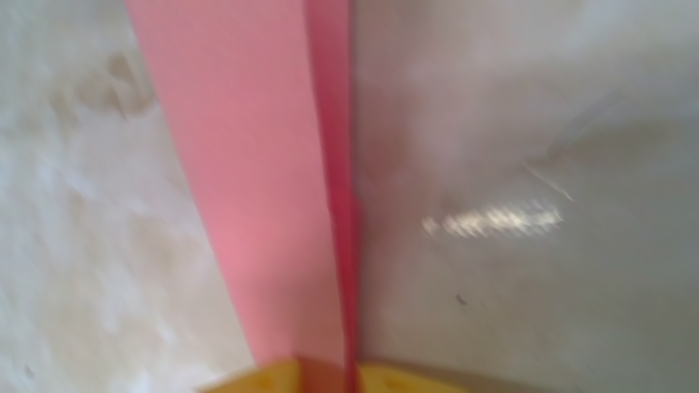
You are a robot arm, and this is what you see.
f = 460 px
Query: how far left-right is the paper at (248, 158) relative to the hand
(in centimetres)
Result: left by 1.8
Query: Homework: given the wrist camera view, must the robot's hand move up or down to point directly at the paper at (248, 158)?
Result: up
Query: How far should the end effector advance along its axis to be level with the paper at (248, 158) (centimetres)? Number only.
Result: 2.2
